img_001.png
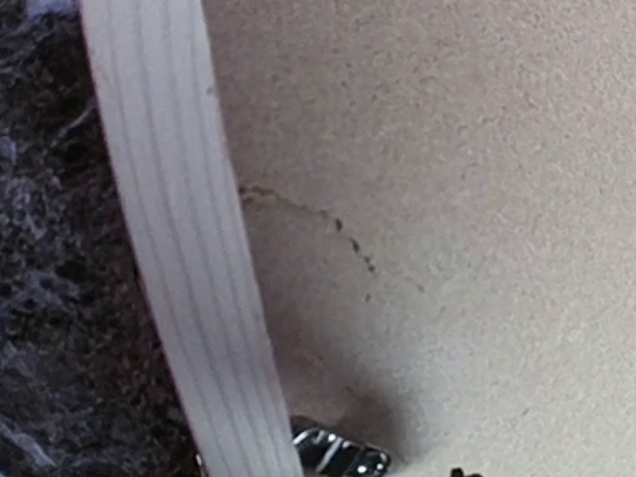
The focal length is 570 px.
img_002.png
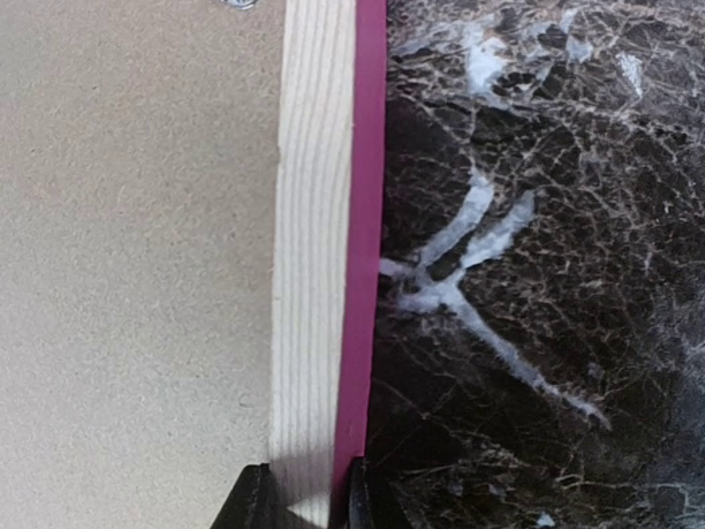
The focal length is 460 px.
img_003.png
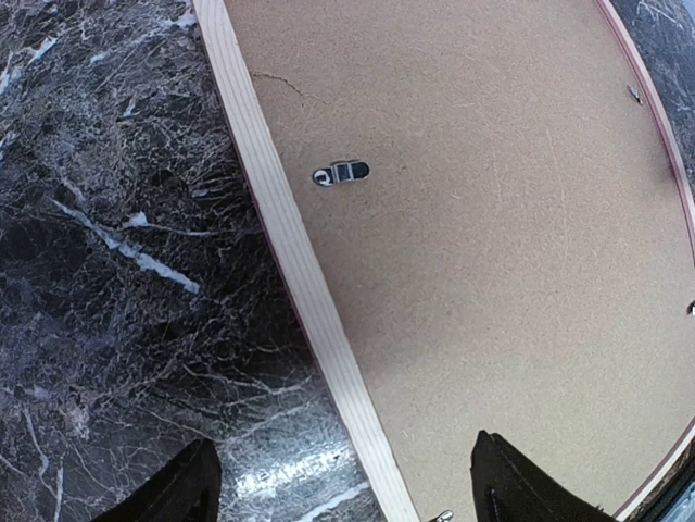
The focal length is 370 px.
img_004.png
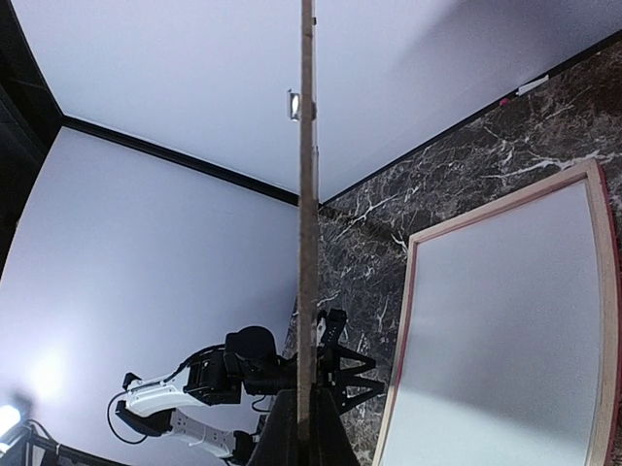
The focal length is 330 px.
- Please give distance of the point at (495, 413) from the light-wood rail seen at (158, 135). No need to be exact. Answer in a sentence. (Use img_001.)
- Between the point at (495, 413) and the light-wood rail seen at (158, 135), the distance is 91 mm.
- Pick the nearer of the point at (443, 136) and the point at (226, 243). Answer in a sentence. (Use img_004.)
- Between the point at (226, 243) and the point at (443, 136), the nearer to the camera turns out to be the point at (443, 136).
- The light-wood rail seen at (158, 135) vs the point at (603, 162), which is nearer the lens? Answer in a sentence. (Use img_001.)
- Of the light-wood rail seen at (158, 135) and the point at (603, 162), the camera is closer to the light-wood rail seen at (158, 135).
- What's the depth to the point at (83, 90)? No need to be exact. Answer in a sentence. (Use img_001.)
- The range from the camera to the point at (83, 90) is 76 mm.
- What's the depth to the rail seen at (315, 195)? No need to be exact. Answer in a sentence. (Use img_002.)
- The camera depth at the rail seen at (315, 195) is 82 mm.
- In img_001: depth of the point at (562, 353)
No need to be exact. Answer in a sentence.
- In camera coordinates, the point at (562, 353) has a depth of 121 mm.
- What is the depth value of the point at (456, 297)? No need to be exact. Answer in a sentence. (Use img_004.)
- From where the picture was taken, the point at (456, 297) is about 423 mm away.
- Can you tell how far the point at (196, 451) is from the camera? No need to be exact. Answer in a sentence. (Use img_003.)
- The camera is separated from the point at (196, 451) by 81 mm.
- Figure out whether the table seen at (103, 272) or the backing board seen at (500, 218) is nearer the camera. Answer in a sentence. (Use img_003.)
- When the backing board seen at (500, 218) and the table seen at (103, 272) are compared by distance to the camera, the closer is the table.
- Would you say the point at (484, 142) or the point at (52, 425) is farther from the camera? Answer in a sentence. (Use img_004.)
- Of the point at (484, 142) and the point at (52, 425), the more distant from the viewpoint is the point at (52, 425).
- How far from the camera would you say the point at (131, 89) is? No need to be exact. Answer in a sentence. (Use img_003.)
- The distance between the lens and the point at (131, 89) is 148 mm.
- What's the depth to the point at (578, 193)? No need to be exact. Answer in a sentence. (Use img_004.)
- The distance from the camera to the point at (578, 193) is 278 mm.
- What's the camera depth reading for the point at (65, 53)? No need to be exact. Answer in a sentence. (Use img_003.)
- Along the camera's viewing axis, the point at (65, 53) is 139 mm out.
